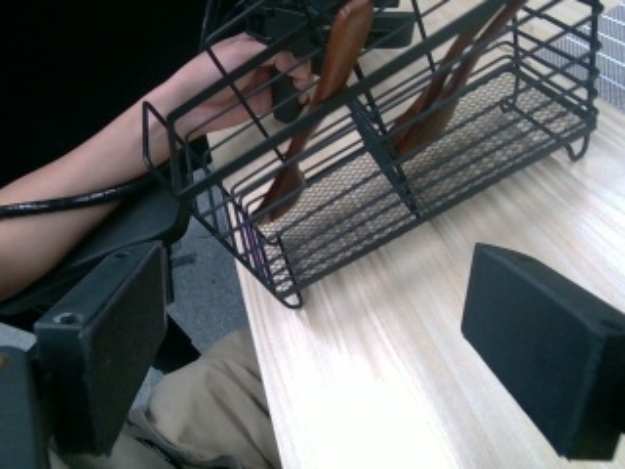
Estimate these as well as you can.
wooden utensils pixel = <329, 88>
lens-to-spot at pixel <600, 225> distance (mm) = 236
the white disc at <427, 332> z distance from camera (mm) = not in the image
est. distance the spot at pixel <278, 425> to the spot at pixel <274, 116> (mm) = 270
